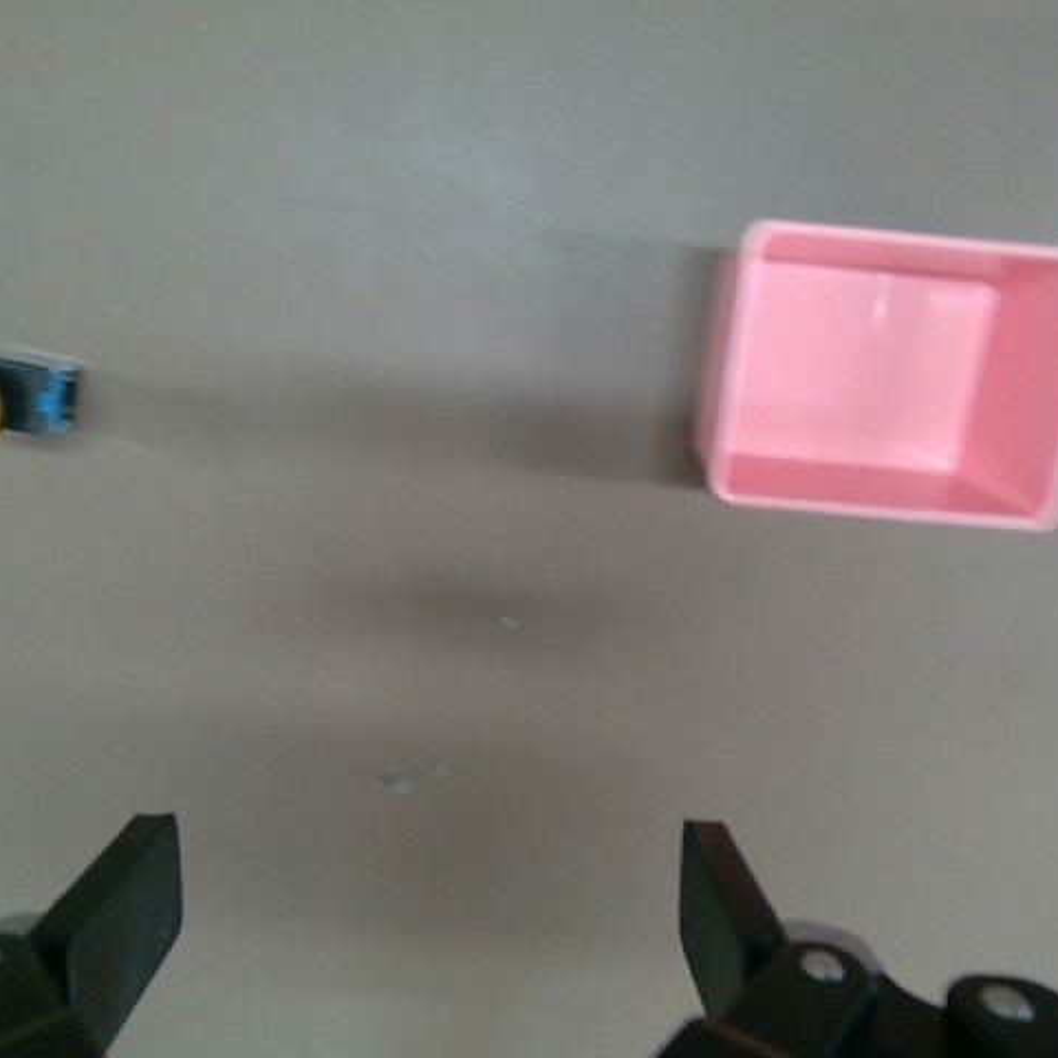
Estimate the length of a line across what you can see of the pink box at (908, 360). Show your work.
Real size ≈ 11.2 cm
Edge pixels: (894, 517), (920, 237)
Apparent size = √((920 − 894)² + (517 − 237)²) = 281 px
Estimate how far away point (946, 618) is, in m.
0.44
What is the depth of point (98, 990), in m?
0.12
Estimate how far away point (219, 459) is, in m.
0.41
